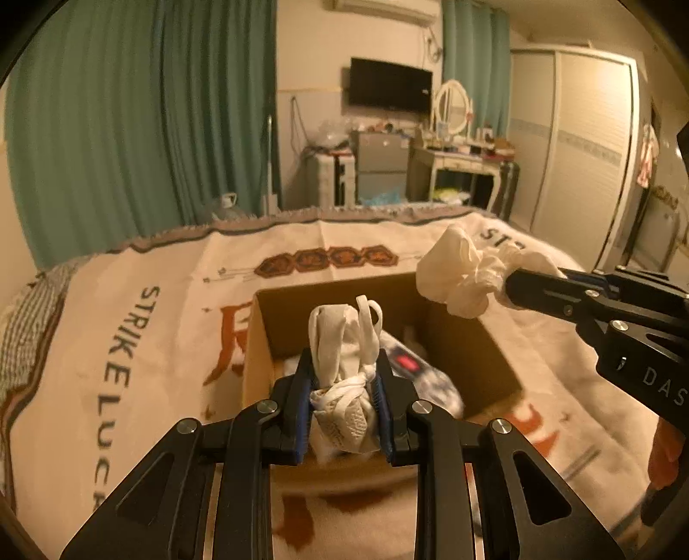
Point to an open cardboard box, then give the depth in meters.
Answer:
(464, 345), 0.252 meters

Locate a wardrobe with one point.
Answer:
(576, 142)

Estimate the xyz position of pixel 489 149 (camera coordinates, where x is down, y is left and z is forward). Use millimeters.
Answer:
(-1212, -1288, 1806)

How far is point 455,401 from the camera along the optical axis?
0.611 ft

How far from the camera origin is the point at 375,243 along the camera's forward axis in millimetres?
533

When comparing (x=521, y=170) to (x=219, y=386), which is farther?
(x=521, y=170)

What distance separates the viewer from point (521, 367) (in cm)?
29.5

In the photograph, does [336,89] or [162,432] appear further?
[336,89]

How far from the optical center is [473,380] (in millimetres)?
234

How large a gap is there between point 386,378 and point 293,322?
216mm

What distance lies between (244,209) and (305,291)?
2037 millimetres

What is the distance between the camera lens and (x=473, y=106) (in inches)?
70.10

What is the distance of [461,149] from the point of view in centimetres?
179.1

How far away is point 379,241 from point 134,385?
0.502 metres

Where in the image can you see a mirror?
(456,151)

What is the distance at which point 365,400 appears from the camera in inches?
3.48

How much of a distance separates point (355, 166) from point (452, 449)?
1865 mm

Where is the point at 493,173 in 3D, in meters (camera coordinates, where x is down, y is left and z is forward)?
(-0.998, -1.306, 1.854)

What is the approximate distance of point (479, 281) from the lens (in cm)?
13.0
